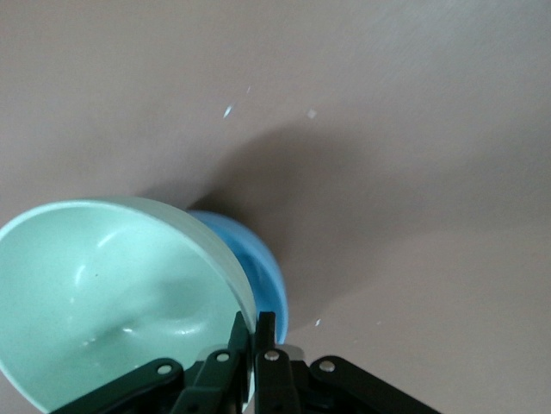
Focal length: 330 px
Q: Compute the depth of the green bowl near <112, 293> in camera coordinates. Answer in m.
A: 0.186
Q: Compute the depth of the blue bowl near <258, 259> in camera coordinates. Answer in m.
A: 0.228
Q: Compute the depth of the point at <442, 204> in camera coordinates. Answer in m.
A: 0.229
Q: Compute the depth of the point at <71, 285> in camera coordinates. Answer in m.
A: 0.174
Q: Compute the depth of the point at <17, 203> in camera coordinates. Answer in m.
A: 0.299
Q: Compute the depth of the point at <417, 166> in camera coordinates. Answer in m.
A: 0.224
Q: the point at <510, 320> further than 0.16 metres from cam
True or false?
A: true
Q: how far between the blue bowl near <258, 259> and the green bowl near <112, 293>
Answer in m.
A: 0.091
